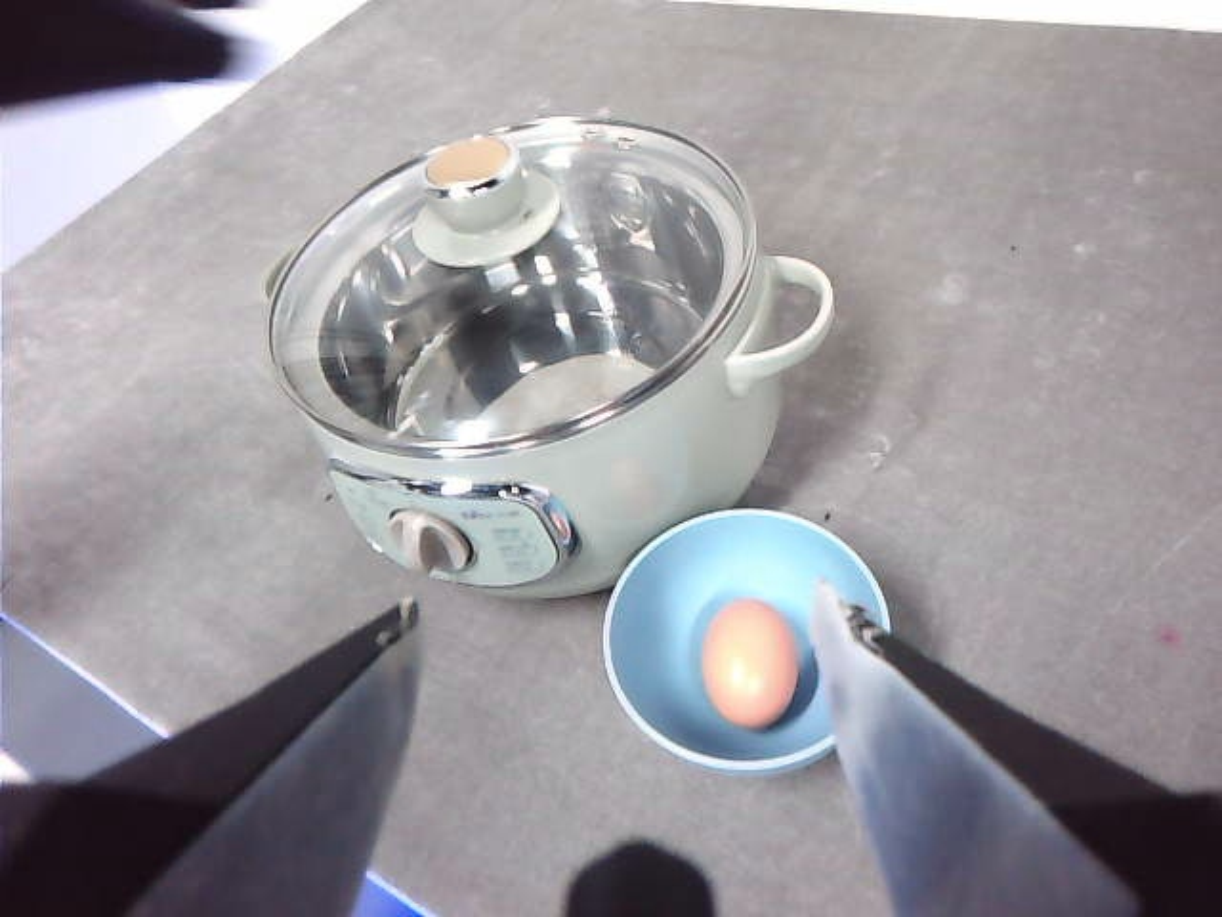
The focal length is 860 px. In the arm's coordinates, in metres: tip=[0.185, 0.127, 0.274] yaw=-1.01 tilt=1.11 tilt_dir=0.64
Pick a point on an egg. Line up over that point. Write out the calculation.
Egg: pixel (747, 663)
Where the gripper would land: below the picture
Error right in the picture ≈ 0.020 m
Error up in the picture ≈ 0.110 m
Picture right, in the arm's axes = (cos(yaw), sin(yaw)) = (cos(-1.01), sin(-1.01)) = (0.532, -0.847)
Picture up, in the arm's axes = (-sin(yaw), cos(yaw)) = (0.847, 0.532)
Move = error right × picture right + error up × picture up = 0.020 × (0.532, -0.847) + 0.110 × (0.847, 0.532) = (0.104, 0.042) m
Target = tip + move = (0.185, 0.127) + (0.104, 0.042) = (0.289, 0.169) m
Distance to move = √(0.104² + 0.042²) = 0.112 m
Lined up before the move (within 0.02 m)? 0.112 ≥ 0.02, so no
